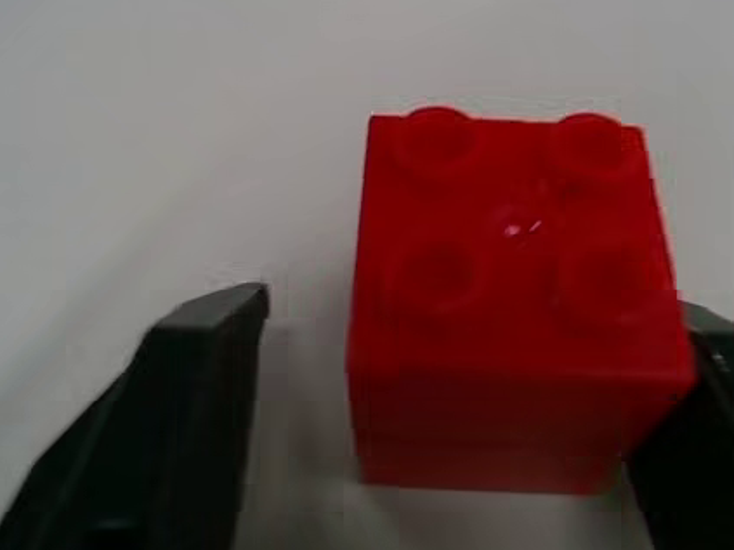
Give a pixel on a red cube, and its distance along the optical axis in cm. (511, 302), 6.6 cm
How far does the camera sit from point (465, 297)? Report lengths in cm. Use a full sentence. The range from the camera to point (465, 297) is 6.5 cm.
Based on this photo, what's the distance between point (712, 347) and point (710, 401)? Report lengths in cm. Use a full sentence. A string stretched from point (712, 347) to point (710, 401) would measure 0.7 cm.
